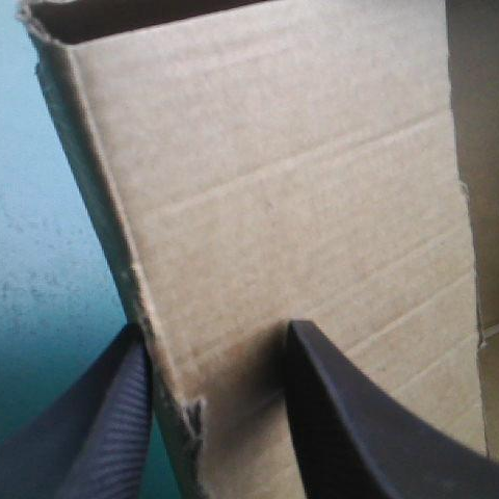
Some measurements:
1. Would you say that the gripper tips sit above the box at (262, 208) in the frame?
no
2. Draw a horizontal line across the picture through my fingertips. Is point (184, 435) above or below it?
below
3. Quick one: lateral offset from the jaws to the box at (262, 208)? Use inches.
0.3 inches to the right
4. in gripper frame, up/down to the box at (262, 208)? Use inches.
1.4 inches up
